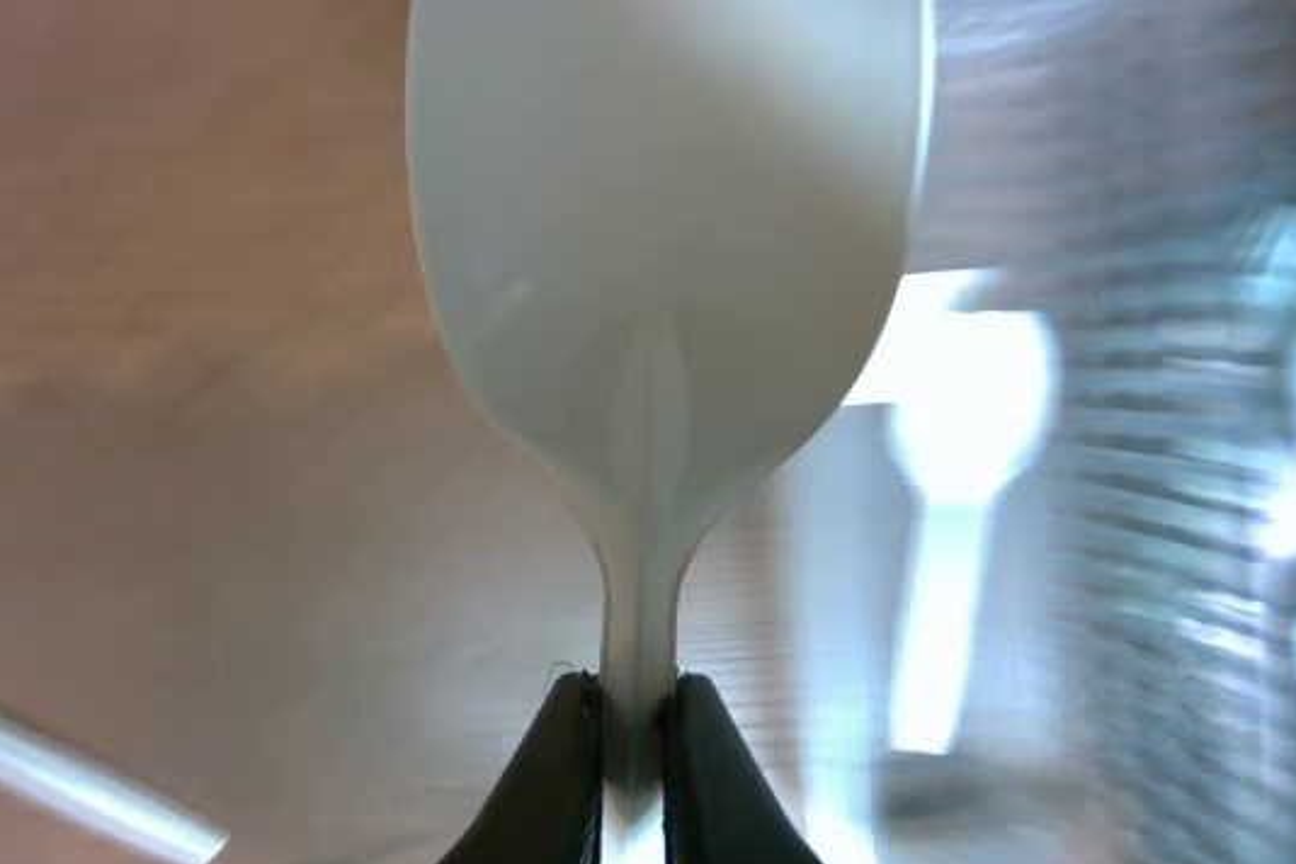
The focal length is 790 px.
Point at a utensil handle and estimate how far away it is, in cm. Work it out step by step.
Pixel: (49, 775)
Endpoints: (76, 821), (102, 768)
Size in pixels = √((102 - 76)² + (821 - 768)²) = 59 px
True size ≈ 2.2 cm
Distance = focal length · true size / size in pixels = 790 · 2.2 / 59 = 29.5 cm
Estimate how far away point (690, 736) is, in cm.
7.4
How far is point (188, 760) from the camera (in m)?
0.30
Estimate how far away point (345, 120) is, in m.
0.29
